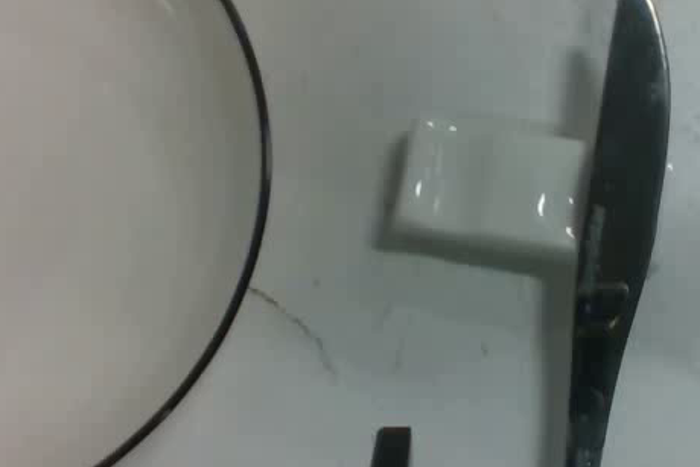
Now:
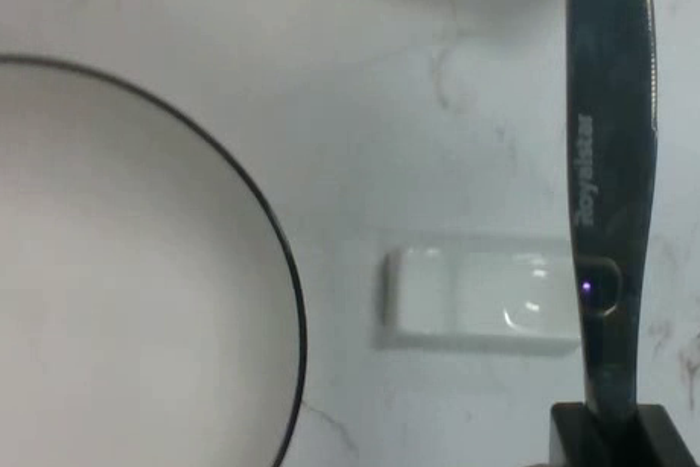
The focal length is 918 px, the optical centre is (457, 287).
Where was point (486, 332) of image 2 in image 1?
[510, 236]
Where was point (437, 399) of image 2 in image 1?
[445, 323]
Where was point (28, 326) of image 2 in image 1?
out of view
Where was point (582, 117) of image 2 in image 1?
moved
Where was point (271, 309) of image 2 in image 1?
[243, 176]
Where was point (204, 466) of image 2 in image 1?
[139, 362]
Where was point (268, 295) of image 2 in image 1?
[242, 158]
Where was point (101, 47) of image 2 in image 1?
out of view
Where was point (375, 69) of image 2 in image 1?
out of view
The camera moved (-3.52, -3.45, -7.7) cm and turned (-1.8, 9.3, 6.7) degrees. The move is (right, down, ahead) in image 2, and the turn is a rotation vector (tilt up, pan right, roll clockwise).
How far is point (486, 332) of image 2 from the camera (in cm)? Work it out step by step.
In image 1: (510, 236)
Lens distortion: small
Without the rotation = (510, 236) rotated by (1.8, -9.3, -6.7) degrees = (353, 210)
Shift in x = 353 − 486 = -133 px
Pixels from centre = 353 − 457 = -104 px
Depth = (focal length × move right − pixels from centre × move ahead) ÷ shift = (918 × (-3.52) − (-104) × (-7.7)) ÷ (-133) = (-3231.36 − 800.8) ÷ (-133) = -4032.16 ÷ (-133) = 30.3 cm
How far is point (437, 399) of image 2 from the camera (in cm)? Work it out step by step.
In image 1: (445, 323)
Lens distortion: small
Without the rotation = (445, 323) rotated by (1.8, -9.3, -6.7) degrees = (297, 304)
Shift in x = 297 − 437 = -140 px
Pixels from centre = 297 − 457 = -160 px
Depth = (focal length × move right − pixels from centre × move ahead) ÷ shift = (918 × (-3.52) − (-160) × (-7.7)) ÷ (-140) = (-3231.36 − 1232) ÷ (-140) = -4463.36 ÷ (-140) = 31.9 cm
